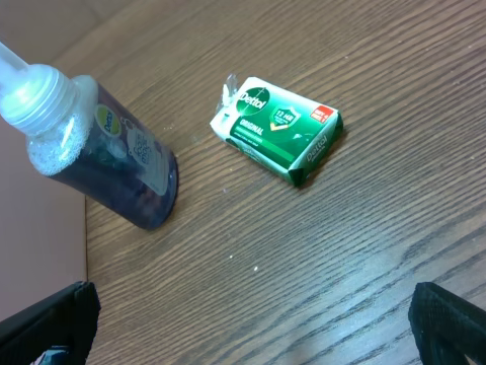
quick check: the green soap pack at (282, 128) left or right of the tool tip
right
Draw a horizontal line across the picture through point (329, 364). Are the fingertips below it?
no
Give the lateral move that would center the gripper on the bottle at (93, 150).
left by 0.097 m
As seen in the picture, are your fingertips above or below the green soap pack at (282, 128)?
below
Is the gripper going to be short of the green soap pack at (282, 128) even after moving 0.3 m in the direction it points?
no
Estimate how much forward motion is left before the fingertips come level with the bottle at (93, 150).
0.120 m
